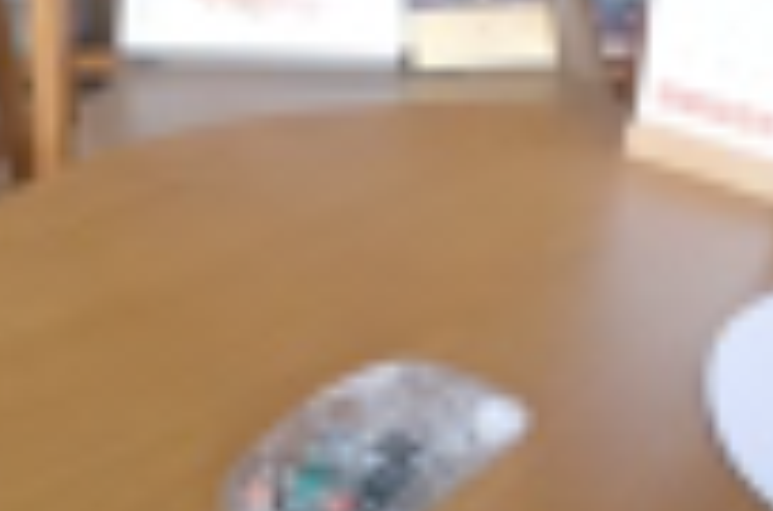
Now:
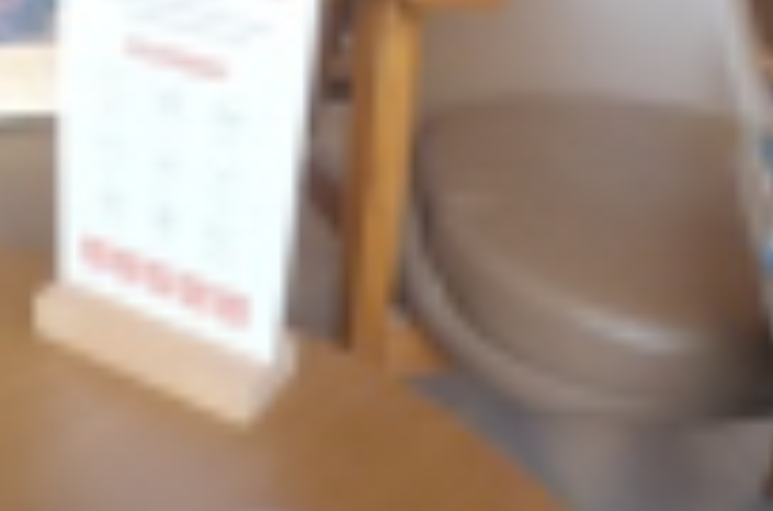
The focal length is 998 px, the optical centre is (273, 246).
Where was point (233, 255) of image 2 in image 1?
[772, 88]
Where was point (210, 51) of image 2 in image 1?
out of view
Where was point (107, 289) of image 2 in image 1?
[674, 121]
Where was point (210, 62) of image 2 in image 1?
out of view
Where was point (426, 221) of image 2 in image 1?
out of view
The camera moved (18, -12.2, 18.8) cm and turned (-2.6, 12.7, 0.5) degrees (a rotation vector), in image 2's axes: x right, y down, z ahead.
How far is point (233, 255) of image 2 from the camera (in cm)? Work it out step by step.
In image 1: (772, 88)
Lens distortion: too large to triangulate
Estimated depth ≈ 37.5 cm
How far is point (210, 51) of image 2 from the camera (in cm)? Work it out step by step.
In image 1: out of view, so can't triangulate
Estimated depth ≈ 34.0 cm
